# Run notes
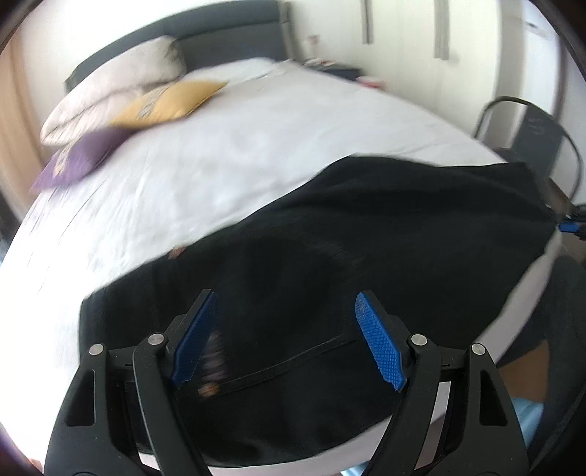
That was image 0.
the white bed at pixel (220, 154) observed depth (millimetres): 490
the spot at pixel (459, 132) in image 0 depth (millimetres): 529
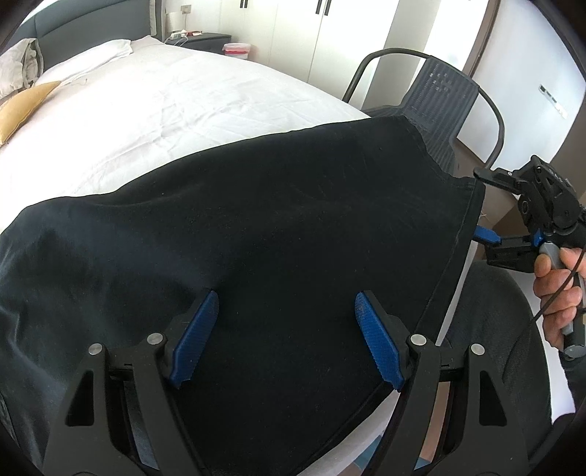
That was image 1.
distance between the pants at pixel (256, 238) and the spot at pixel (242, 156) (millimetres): 78
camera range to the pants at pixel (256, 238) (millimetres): 140
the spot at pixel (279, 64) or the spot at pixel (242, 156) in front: spot at pixel (242, 156)
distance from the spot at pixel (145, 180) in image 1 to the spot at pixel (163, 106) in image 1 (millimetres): 262
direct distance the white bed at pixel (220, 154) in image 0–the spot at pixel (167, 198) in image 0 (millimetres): 169
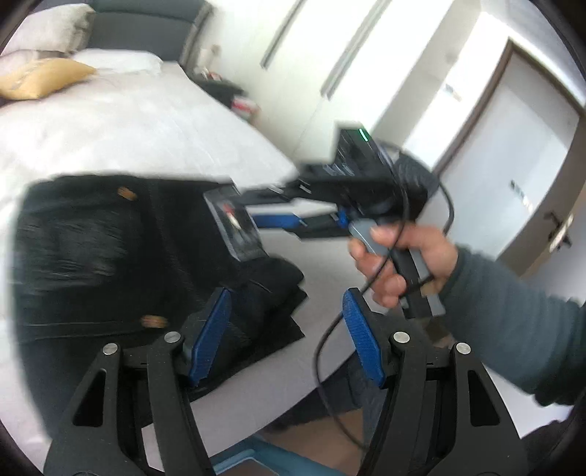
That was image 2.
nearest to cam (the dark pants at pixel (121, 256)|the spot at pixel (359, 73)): dark pants at pixel (121, 256)
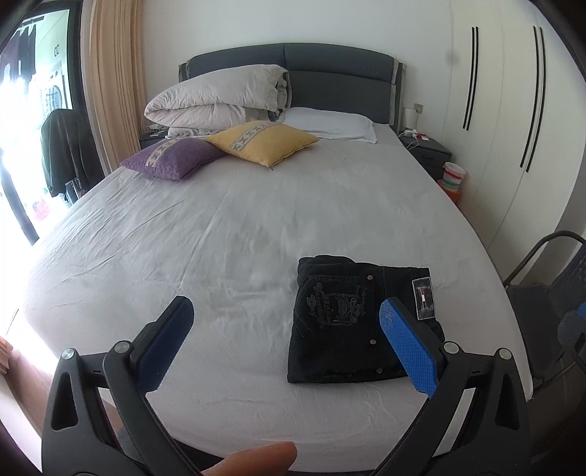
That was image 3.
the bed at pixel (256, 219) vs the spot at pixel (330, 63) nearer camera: bed at pixel (256, 219)
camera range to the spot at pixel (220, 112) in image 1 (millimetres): 298
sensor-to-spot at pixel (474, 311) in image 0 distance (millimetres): 176
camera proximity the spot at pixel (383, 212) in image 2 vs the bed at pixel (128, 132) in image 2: spot at pixel (383, 212) in image 2
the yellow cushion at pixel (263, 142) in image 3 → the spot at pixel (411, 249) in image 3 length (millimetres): 744
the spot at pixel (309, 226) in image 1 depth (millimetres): 154
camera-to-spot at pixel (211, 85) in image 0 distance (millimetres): 796
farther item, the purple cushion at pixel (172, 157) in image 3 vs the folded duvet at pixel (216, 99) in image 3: folded duvet
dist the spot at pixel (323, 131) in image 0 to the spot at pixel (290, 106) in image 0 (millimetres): 270
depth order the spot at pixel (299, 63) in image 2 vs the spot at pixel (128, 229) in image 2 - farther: spot at pixel (299, 63) in image 2
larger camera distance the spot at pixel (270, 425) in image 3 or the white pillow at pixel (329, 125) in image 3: white pillow at pixel (329, 125) in image 3
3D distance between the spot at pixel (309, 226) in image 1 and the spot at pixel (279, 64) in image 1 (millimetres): 1632
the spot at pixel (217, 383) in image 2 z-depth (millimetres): 154
